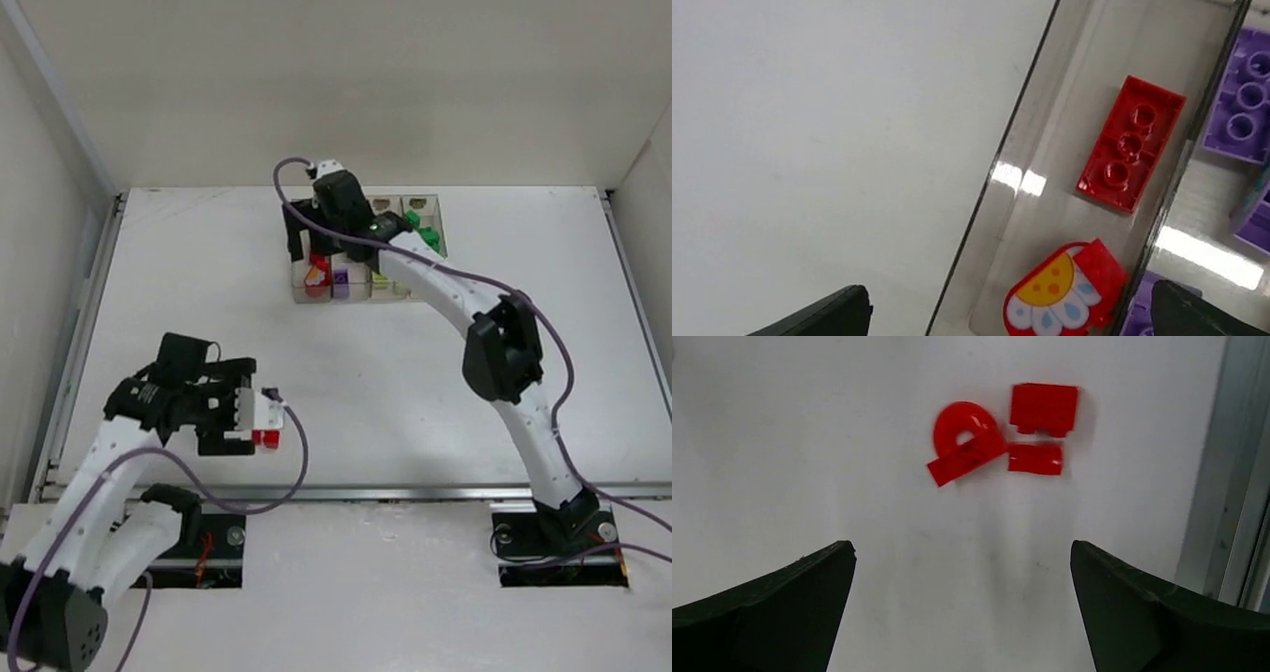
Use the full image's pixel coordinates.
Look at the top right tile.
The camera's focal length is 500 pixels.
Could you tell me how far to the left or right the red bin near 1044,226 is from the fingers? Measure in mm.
Right 16mm.
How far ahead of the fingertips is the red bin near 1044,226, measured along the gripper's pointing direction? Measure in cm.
Approximately 9.8cm.
